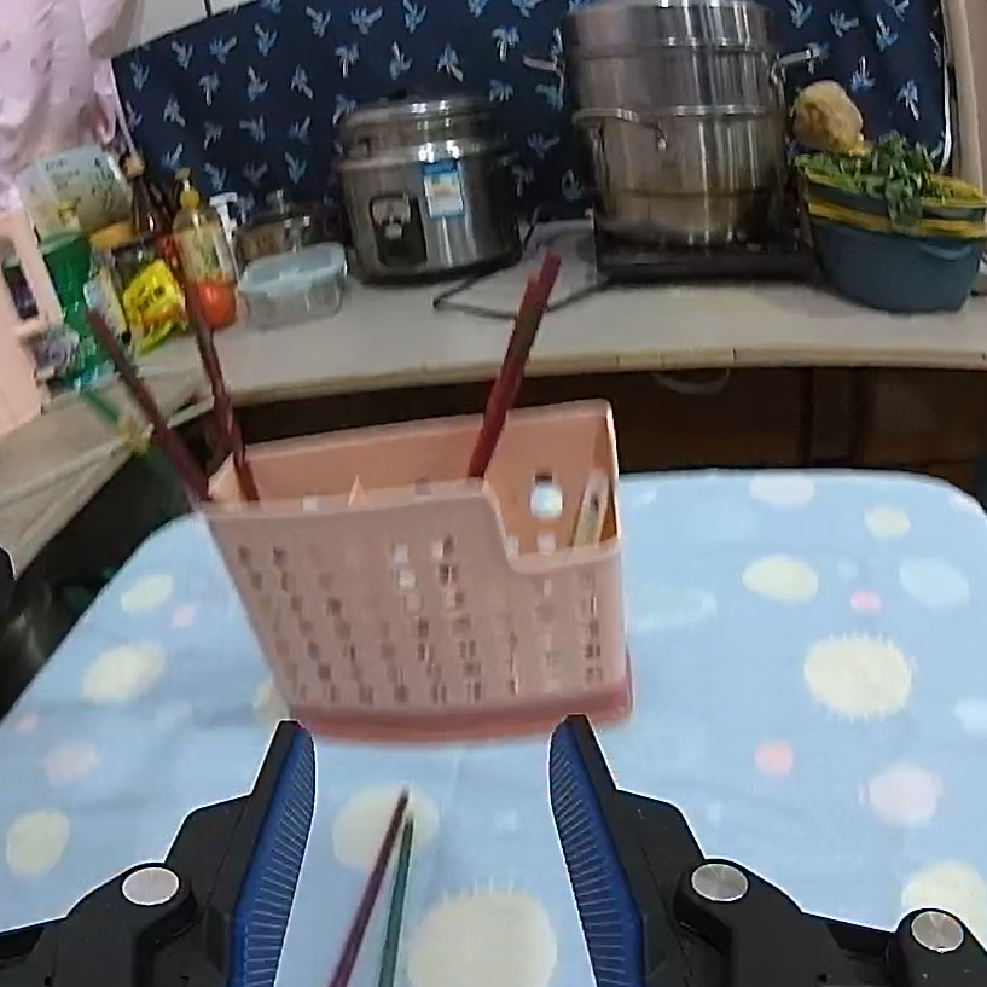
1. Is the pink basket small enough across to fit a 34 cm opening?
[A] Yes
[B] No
A
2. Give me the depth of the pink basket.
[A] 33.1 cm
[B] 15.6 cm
A
